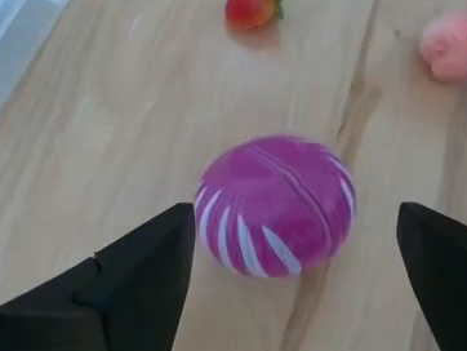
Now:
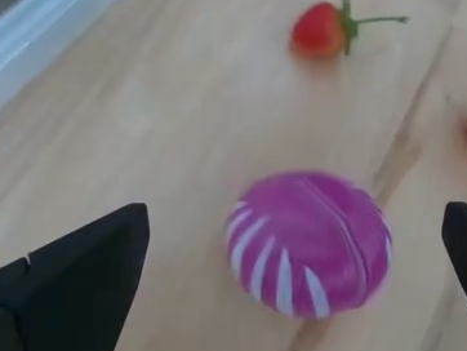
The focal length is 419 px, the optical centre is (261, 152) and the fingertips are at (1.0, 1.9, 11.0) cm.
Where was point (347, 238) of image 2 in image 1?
[301, 191]
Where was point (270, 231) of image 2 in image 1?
[225, 202]
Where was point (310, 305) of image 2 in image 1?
[280, 263]
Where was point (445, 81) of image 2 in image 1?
[391, 17]
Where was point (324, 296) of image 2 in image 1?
[289, 252]
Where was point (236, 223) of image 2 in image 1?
[198, 202]
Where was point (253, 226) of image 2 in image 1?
[210, 201]
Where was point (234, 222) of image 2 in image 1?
[197, 202]
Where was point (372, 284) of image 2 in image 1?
[337, 231]
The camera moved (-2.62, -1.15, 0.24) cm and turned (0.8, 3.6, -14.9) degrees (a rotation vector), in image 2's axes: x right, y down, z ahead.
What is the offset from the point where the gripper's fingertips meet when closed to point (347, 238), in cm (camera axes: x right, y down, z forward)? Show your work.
Match in image 1: (301, 191)
Lens distortion: small
Corrected for the turn = (301, 191) rotated by (-0.8, -3.6, 14.9) degrees = (263, 202)
Parallax in x = 263 - 347 = -84 px
Pixels from centre = 263 - 261 = 2 px
Depth = (focal length · move right - pixels from centre · move ahead) / parallax = (419 · (-2.62) - 2 · 0.24) / (-84) = (-1097.78 - 0.48) / (-84) = -1098.26 / (-84) = 13.1 cm
Right of the camera = (x - centre x) · depth / focal length = (347 - 261) · 13.1 / 419 = 2.7 cm
Down from the camera = (y - centre y) · depth / focal length = (238 - 152) · 13.1 / 419 = 2.7 cm
Offset = (right, down, depth) - fingertips = (2.7, 2.7, 13.1) - (1.0, 1.9, 11.0) = (1.7, 0.8, 2.1) cm
Is that point where the fingertips would close? no
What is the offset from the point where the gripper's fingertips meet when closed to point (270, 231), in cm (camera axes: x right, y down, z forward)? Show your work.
Match in image 1: (225, 202)
Lens distortion: small
Corrected for the turn = (225, 202) rotated by (-0.8, -3.6, 14.9) degrees = (186, 194)
Parallax in x = 186 - 270 = -84 px
Pixels from centre = 186 - 261 = -75 px
Depth = (focal length · move right - pixels from centre · move ahead) / parallax = (419 · (-2.62) - (-75) · 0.24) / (-84) = (-1097.78 - (-18)) / (-84) = -1079.78 / (-84) = 12.9 cm
Right of the camera = (x - centre x) · depth / focal length = (270 - 261) · 12.9 / 419 = 0.3 cm
Down from the camera = (y - centre y) · depth / focal length = (231 - 152) · 12.9 / 419 = 2.4 cm
Offset = (right, down, depth) - fingertips = (0.3, 2.4, 12.9) - (1.0, 1.9, 11.0) = (-0.7, 0.5, 1.9) cm
Is that point where the fingertips would close? no
